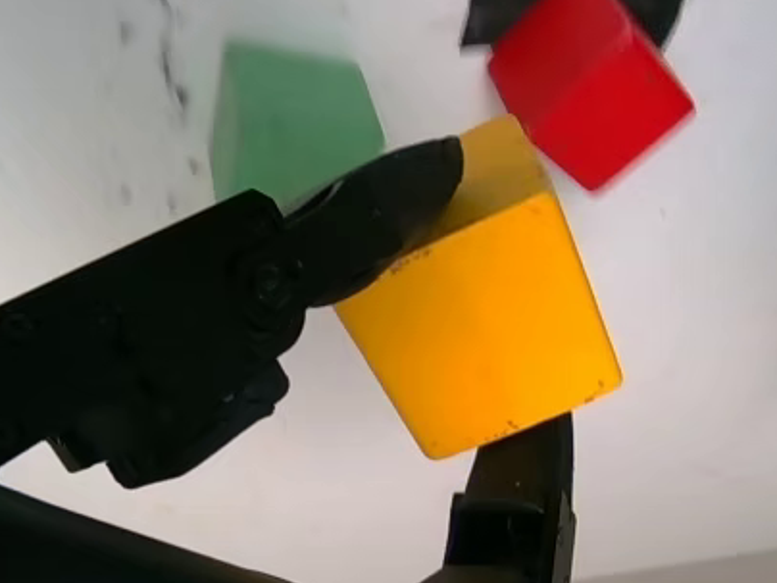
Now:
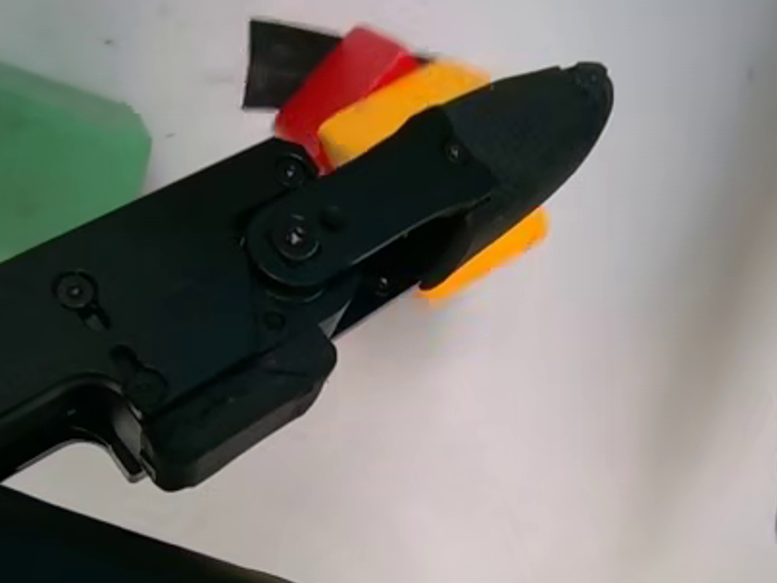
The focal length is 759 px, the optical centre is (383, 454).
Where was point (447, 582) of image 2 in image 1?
[598, 414]
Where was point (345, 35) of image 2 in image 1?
out of view
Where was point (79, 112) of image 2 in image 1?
[324, 118]
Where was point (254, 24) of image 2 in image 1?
out of view
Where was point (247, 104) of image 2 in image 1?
[464, 43]
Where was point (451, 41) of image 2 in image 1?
out of view
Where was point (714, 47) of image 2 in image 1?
out of view
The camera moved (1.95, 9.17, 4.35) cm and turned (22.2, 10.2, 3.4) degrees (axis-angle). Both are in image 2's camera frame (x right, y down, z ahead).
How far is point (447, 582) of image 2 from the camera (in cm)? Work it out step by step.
In image 1: (598, 414)
Lens distortion: small
Corrected for the turn = (598, 414) rotated by (-22.2, -10.2, -3.4) degrees = (470, 705)
Parallax in y = 705 − 582 = 123 px
Pixels from centre = 705 − 454 = 251 px
Depth = (focal length × move down − pixels from centre × move ahead) ÷ parallax = (759 × 9.17 − 251 × 4.35) ÷ 123 = (6960.03 − 1091.85) ÷ 123 = 5868.18 ÷ 123 = 47.7 cm
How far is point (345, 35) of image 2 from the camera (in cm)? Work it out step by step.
In image 1: out of view, so can't triangulate
Estimated depth ≈ 27.1 cm
